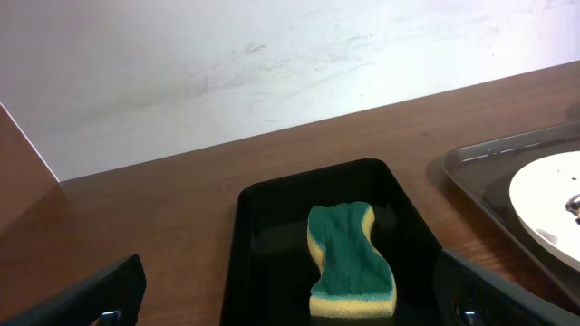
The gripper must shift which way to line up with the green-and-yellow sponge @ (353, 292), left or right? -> right
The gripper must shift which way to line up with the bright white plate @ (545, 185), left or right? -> right
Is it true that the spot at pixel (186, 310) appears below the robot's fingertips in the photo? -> yes
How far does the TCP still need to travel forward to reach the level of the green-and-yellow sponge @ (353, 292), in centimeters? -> 9.1
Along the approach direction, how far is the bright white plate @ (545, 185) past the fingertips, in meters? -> 0.202
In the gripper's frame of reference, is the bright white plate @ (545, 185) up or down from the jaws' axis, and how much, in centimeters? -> down 8.6
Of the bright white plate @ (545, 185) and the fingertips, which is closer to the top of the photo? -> the bright white plate @ (545, 185)
